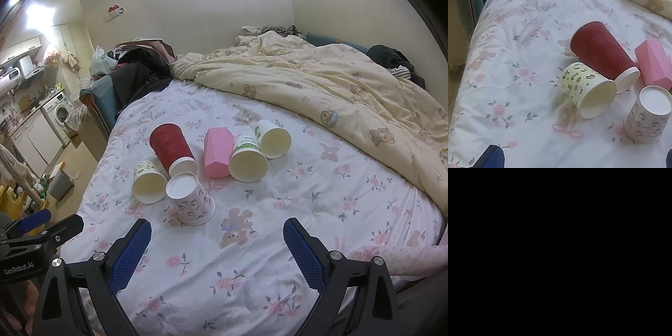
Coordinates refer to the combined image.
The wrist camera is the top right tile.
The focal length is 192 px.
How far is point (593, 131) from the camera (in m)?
0.293
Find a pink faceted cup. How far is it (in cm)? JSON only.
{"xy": [654, 64], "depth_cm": 34.0}
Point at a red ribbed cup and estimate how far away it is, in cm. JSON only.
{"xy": [604, 55], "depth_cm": 33.0}
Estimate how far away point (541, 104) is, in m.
0.312
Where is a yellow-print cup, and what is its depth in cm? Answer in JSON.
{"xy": [587, 89], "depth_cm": 26.4}
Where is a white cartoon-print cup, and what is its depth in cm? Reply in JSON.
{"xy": [647, 119], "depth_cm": 25.4}
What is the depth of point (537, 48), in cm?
39.7
